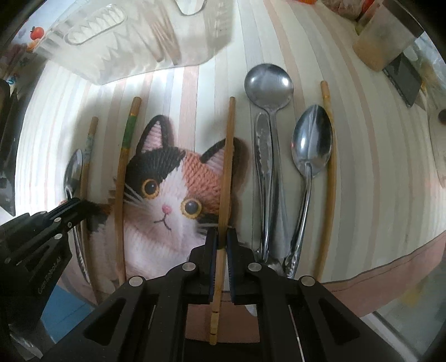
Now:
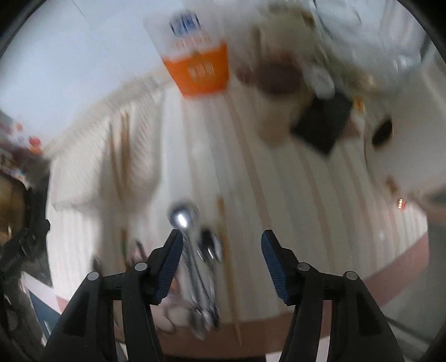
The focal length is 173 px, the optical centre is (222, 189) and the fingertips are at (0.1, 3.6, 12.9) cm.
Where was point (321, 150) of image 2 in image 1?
[406, 99]
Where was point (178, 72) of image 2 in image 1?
out of view
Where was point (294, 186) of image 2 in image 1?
[391, 113]
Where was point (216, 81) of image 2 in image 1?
out of view
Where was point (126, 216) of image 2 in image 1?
[153, 79]
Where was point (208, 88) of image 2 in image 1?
out of view
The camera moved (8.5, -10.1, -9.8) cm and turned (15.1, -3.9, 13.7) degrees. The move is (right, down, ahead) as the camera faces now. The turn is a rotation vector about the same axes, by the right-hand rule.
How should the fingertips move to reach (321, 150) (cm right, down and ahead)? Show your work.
Match in image 1: (406, 99)
Lens distortion: too large to triangulate
Depth by eye ~ 22.0 cm
Right of the camera ~ 14.6 cm
Down from the camera ~ -5.8 cm
From the fingertips = (right, down, depth) - fingertips = (14.6, -5.8, 22.0) - (0.1, 3.6, 12.9) = (14.5, -9.4, 9.1) cm
Would closing now pinch that exact spot? no
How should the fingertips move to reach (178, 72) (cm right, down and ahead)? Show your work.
Match in image 1: out of view, so can't triangulate
Depth by eye ~ 23.5 cm
Right of the camera ~ -7.4 cm
Down from the camera ~ -19.7 cm
From the fingertips = (right, down, depth) - fingertips = (-7.4, -19.7, 23.5) - (0.1, 3.6, 12.9) = (-7.5, -23.3, 10.6) cm
Would closing now pinch that exact spot? no
